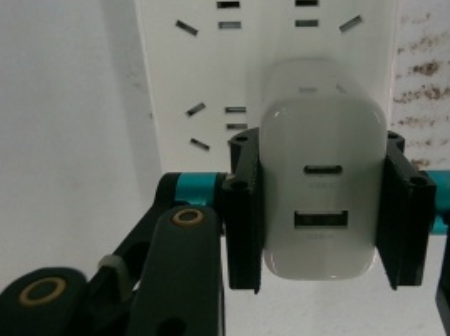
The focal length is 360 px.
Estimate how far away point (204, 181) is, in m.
0.087
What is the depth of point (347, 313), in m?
0.202
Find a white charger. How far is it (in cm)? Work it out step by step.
Location: (323, 121)
Edges: (263, 169), (382, 169)
Span in pixels = 382 − 263 = 119 px
True span ≈ 2.8 cm
Depth = focal length × true span ÷ span in pixels = 360 × 2.8 ÷ 119 = 8.5 cm
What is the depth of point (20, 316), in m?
0.049
